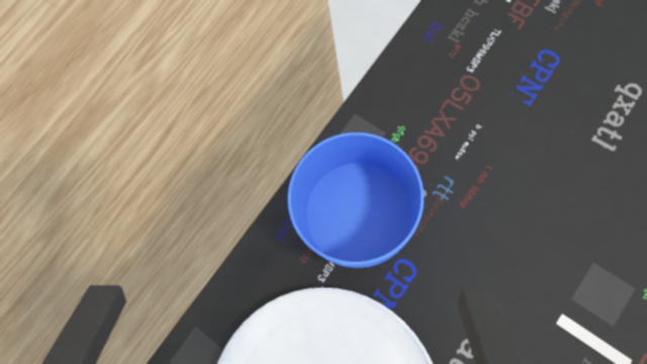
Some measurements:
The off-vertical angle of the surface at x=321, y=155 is 2°.
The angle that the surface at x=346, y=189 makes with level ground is 0°.
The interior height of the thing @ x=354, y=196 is 4.5 centimetres.
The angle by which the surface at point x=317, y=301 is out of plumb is 64°.
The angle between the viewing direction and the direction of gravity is 17°.
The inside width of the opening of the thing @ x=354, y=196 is 7.0 centimetres.
